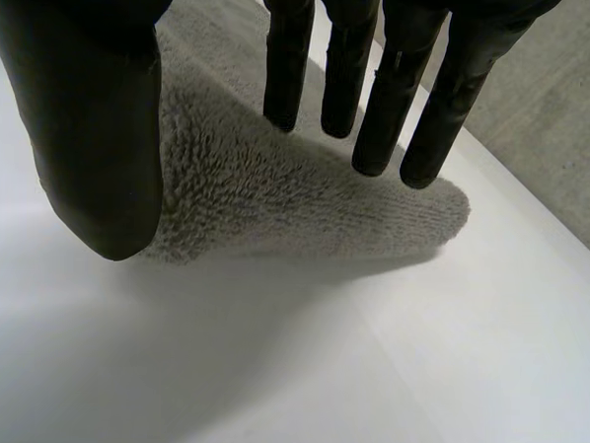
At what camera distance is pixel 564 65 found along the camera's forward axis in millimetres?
570

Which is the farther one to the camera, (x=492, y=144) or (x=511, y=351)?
(x=492, y=144)

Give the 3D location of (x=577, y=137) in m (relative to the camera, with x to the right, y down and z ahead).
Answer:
(0.406, -0.121, 0.566)

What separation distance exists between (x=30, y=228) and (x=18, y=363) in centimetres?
7.0

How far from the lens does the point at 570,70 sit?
56.6 cm

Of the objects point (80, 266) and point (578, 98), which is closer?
point (80, 266)

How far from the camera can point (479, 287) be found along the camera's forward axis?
1.135 ft

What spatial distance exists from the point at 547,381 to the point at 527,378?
2.2 cm

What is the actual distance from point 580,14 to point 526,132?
6.62 inches

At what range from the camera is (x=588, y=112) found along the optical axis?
55.6 centimetres

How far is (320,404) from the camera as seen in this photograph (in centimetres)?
21.1

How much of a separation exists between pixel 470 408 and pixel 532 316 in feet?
0.491

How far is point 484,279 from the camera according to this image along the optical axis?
35.9 cm

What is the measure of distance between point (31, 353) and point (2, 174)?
0.105 metres

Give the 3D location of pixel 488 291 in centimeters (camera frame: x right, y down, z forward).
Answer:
(17.3, 6.2, 35.0)

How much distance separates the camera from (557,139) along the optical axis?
58.2 centimetres

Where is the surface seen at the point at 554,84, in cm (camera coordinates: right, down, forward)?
(38.4, -20.3, 58.0)

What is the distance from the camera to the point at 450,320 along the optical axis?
0.987 feet

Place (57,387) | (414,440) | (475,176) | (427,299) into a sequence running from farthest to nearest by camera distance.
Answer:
(475,176)
(427,299)
(414,440)
(57,387)

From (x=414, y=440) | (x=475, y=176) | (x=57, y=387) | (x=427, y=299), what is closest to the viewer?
(x=57, y=387)

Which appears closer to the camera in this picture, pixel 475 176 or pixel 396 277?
pixel 396 277

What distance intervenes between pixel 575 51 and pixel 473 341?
0.499m

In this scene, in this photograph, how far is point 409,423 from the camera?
0.757ft
